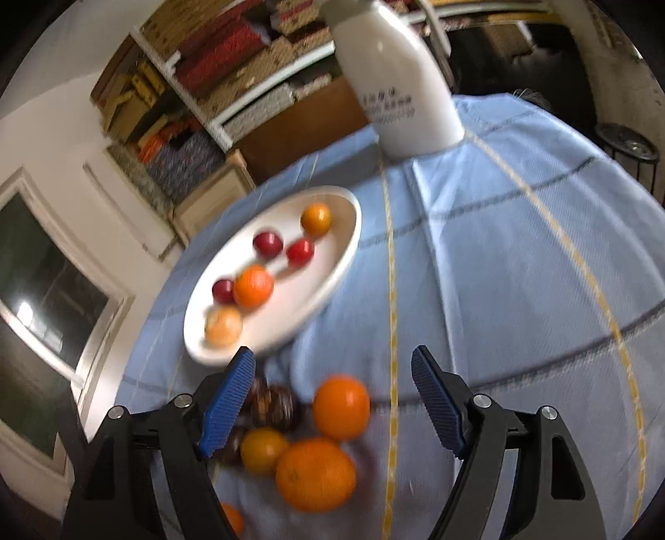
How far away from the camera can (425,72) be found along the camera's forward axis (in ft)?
0.769

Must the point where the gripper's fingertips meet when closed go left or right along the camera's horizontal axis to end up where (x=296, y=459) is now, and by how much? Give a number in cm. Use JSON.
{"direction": "left", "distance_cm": 2.2}

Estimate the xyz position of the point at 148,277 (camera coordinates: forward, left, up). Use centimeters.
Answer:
(120.8, 108.8, 3.3)

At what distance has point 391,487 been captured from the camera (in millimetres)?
109

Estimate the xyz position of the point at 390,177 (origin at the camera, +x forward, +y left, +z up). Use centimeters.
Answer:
(32.7, -7.7, 14.5)

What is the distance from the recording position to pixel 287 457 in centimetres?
11.8

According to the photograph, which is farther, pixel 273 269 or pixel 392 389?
pixel 273 269

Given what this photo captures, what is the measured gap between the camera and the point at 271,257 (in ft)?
1.039

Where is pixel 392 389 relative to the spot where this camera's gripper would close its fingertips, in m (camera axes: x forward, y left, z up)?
(0.024, -0.036, -0.032)

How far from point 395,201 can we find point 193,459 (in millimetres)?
298

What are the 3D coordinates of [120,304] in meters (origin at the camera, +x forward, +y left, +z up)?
(1.060, 1.198, -0.118)

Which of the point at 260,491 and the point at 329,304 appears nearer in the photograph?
the point at 260,491

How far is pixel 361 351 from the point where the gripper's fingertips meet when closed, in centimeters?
6.0

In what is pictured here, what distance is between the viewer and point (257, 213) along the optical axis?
52.4cm

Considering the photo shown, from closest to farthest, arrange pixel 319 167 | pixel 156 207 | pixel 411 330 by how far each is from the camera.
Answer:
1. pixel 411 330
2. pixel 319 167
3. pixel 156 207

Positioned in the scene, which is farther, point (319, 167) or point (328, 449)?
point (319, 167)

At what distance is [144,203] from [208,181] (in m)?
0.492

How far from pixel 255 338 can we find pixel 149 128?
5.584 feet

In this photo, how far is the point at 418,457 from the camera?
115mm

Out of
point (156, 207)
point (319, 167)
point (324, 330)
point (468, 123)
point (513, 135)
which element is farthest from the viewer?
point (156, 207)

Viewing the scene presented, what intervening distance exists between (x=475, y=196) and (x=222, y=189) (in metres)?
1.277

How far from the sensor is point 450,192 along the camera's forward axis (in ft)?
0.803

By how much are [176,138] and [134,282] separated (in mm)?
913

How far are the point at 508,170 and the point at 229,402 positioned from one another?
1.044 feet

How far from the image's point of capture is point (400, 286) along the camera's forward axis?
0.671ft

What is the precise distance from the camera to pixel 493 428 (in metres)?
0.056

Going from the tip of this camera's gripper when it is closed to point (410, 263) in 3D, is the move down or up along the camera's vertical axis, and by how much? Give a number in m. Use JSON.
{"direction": "up", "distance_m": 0.054}
